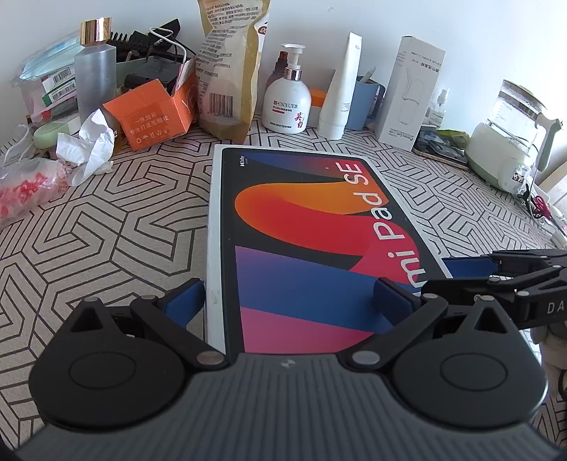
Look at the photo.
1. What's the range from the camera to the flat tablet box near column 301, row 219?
193 millimetres.
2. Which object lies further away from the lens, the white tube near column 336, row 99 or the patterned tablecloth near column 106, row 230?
The white tube.
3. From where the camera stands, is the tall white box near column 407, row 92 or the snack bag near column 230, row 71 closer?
The snack bag.
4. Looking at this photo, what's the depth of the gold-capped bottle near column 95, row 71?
210 millimetres.
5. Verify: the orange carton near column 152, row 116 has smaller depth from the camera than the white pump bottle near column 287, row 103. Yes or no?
Yes.
